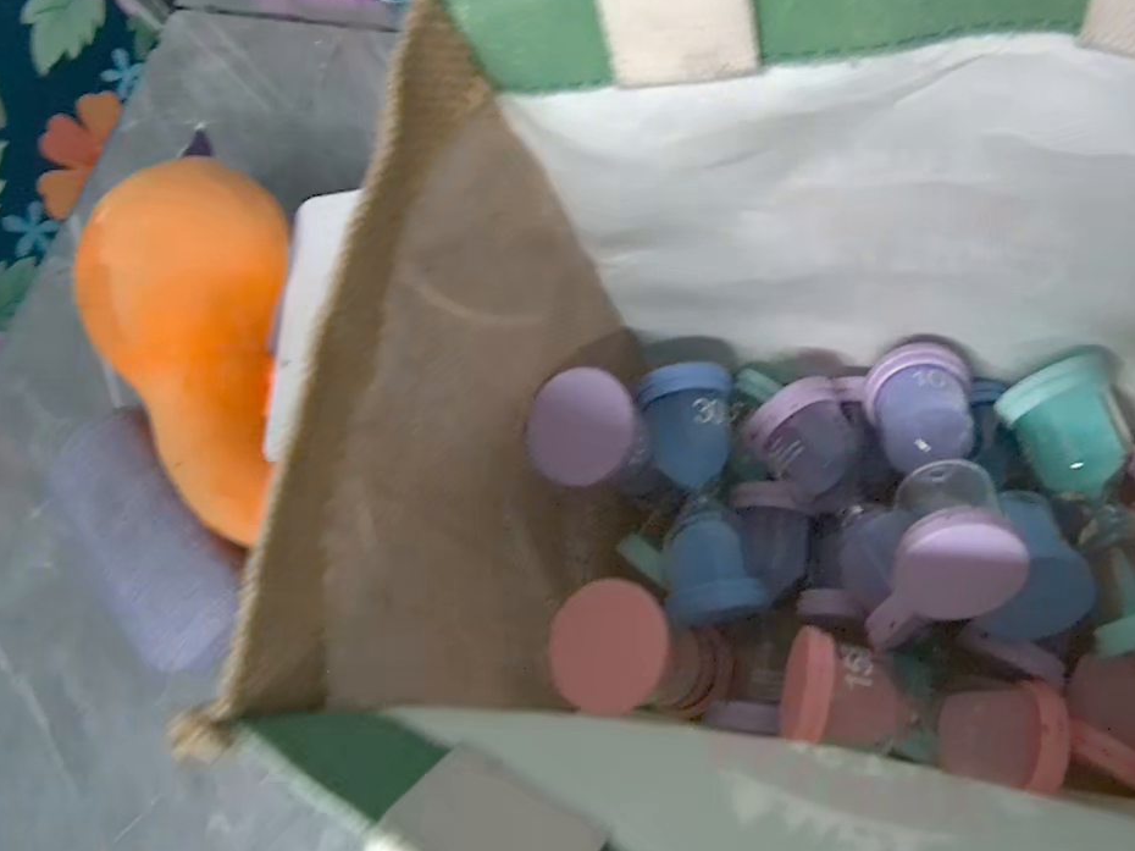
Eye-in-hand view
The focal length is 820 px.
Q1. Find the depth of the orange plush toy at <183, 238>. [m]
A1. 0.403 m.

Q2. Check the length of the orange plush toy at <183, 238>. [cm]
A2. Estimated 15.4 cm.

